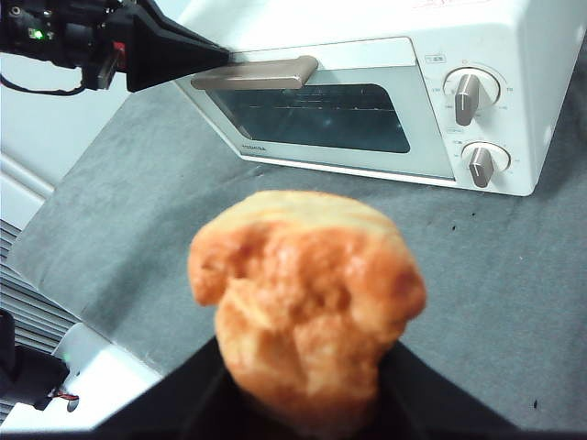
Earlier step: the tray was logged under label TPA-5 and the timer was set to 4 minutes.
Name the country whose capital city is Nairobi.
Kenya
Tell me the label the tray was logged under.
The tray was logged under label TPA-5.
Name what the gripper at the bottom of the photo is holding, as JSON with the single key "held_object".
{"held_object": "bread"}
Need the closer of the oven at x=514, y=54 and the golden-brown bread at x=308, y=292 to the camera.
The golden-brown bread
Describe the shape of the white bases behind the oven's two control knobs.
Round
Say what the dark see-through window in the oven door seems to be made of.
Glass
